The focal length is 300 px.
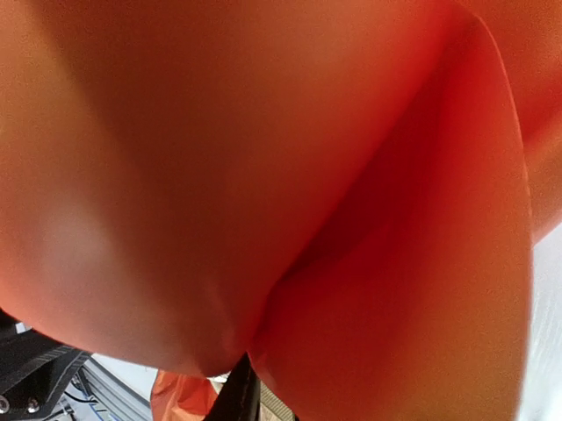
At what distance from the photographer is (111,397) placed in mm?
295

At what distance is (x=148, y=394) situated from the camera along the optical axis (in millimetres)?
251

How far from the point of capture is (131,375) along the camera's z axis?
0.261m

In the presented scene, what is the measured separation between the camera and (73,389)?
36.4 centimetres
